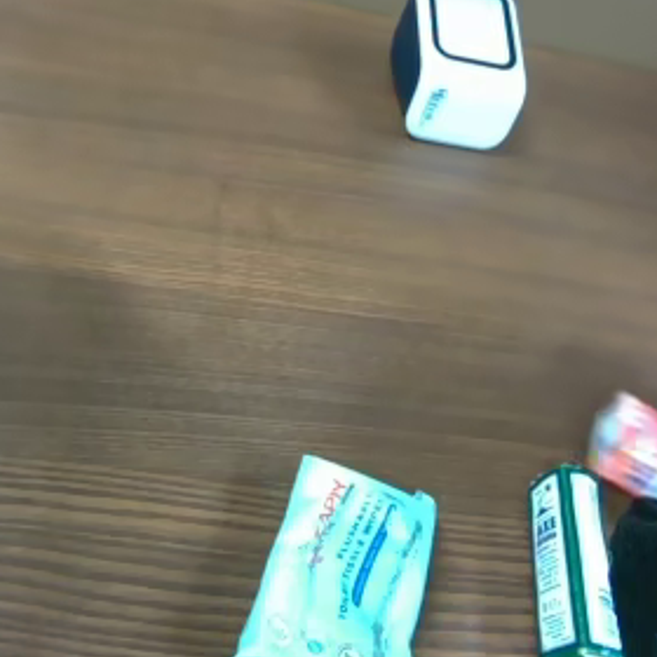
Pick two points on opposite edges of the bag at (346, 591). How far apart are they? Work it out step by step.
Actual size ≈ 7.0 cm
Opposite edges: (269, 566), (416, 615)
Size in the image = √((416 - 269)² + (615 - 566)²) = 155 px
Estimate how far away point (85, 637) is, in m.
0.319
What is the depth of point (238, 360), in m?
0.430
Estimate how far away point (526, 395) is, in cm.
46.0
